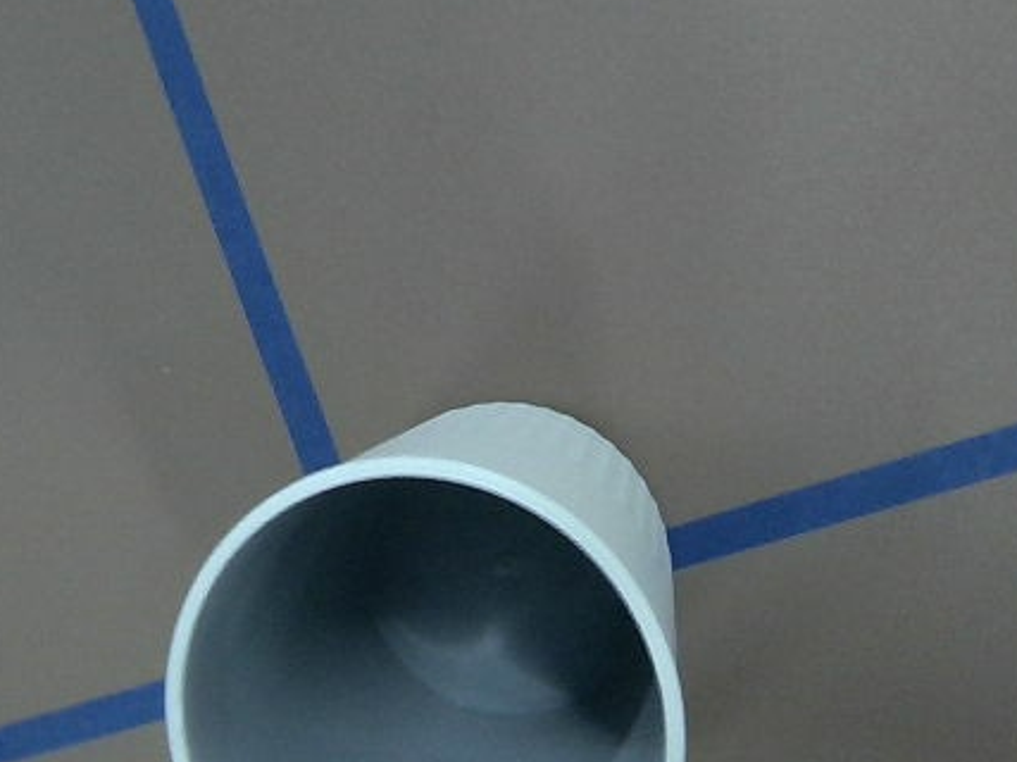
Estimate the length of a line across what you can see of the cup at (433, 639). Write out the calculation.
Actual size ≈ 7.8 cm
Endpoints: (172, 639), (672, 639)
Apparent size = 672 - 172 = 500 px
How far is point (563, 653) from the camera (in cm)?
24.2
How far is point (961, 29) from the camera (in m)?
0.23
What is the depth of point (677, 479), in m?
0.24
